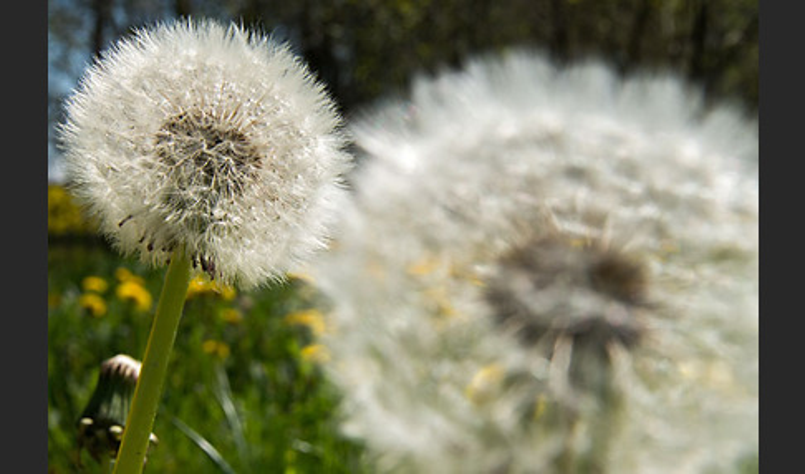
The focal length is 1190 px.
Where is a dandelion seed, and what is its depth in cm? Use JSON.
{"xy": [206, 151], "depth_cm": 18.4}
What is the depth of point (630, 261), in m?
0.22
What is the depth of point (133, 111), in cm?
18.6
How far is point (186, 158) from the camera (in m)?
0.18
